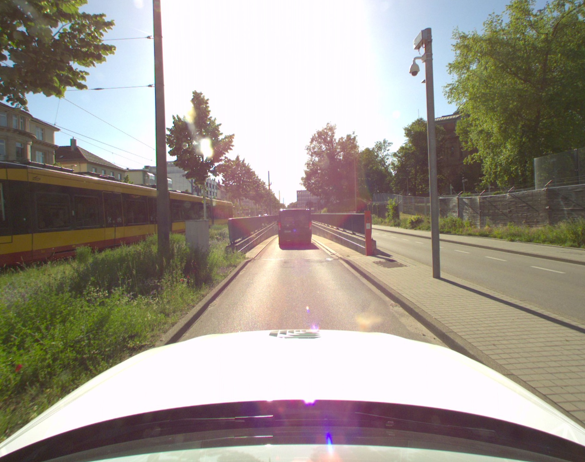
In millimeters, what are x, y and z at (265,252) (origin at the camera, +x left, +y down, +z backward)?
(1247, 974, -14492)

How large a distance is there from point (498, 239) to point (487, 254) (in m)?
4.90

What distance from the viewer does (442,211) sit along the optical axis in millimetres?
23261

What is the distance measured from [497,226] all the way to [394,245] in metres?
7.11

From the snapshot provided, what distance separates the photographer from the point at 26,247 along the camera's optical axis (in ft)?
30.6

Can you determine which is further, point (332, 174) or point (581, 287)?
point (332, 174)

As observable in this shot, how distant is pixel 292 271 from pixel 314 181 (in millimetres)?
70389

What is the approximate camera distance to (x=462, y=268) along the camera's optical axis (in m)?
8.40

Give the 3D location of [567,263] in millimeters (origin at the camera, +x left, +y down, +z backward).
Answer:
(-7944, 918, -9011)

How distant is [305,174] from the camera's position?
7896cm

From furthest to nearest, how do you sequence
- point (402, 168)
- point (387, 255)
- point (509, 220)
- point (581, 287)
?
point (402, 168) > point (509, 220) > point (387, 255) > point (581, 287)

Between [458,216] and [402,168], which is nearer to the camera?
[458,216]

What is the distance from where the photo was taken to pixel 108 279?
5.61 meters

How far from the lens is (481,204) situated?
18542mm

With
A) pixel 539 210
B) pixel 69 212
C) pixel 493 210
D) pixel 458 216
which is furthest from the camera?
pixel 458 216

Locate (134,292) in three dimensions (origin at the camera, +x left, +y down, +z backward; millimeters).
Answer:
(2787, 1072, -5516)

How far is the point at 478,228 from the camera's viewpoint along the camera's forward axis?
17.0 m

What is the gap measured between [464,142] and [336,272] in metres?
53.8

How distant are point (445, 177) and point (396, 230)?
37713 mm

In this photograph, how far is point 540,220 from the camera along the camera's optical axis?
14242 millimetres

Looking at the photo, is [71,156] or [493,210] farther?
[71,156]

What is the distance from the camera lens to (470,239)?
613 inches

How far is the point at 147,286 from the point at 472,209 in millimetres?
19867
